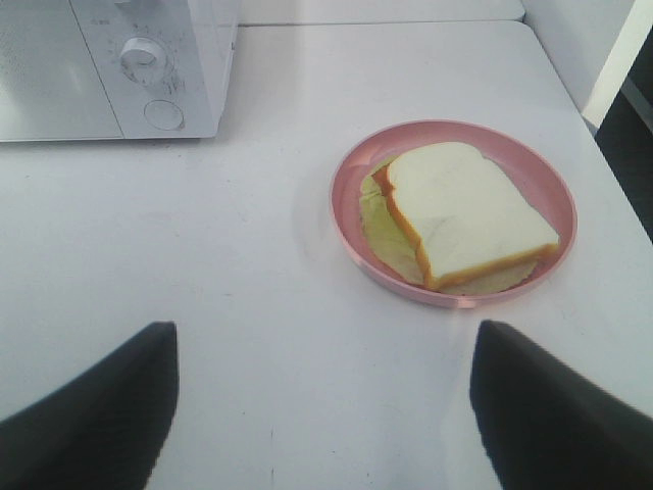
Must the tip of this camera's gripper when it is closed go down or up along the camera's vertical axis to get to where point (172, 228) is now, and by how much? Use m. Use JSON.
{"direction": "up", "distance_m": 0.029}

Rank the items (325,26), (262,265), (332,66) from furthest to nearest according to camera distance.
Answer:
(325,26) → (332,66) → (262,265)

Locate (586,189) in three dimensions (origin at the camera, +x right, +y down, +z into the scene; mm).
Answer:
(248, -34, 491)

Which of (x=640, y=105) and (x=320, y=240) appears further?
(x=640, y=105)

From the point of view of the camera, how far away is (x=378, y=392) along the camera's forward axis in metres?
0.363

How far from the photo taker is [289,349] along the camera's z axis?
1.262 feet

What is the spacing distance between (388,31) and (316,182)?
29.4 cm

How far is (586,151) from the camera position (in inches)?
20.73

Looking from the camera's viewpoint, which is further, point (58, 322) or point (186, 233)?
point (186, 233)

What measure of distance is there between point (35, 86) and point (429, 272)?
388mm

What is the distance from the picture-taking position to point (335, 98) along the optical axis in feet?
1.925

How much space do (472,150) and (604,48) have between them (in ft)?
0.638

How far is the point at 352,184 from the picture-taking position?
47.7 centimetres

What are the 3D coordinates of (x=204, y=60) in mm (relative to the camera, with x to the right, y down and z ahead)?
(-110, -148, 463)

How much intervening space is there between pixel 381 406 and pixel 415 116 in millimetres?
328

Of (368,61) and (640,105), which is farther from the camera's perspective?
(640,105)

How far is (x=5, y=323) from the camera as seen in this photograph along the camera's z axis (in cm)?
40.2

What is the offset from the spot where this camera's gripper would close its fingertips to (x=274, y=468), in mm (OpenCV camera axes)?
(-33, 125, 211)

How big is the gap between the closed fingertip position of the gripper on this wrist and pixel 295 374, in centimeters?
26.4

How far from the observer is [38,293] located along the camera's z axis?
420mm

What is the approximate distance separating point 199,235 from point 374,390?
20.7 centimetres

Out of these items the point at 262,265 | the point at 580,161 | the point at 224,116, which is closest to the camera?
the point at 262,265

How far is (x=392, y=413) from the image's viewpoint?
13.88 inches

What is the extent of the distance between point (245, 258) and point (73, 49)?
231mm

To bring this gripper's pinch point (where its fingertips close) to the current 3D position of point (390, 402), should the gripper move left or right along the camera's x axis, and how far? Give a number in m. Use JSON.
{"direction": "right", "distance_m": 0.045}

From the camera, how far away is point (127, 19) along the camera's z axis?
16.49 inches

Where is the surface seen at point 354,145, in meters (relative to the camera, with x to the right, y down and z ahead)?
(0.030, -0.084, 0.534)
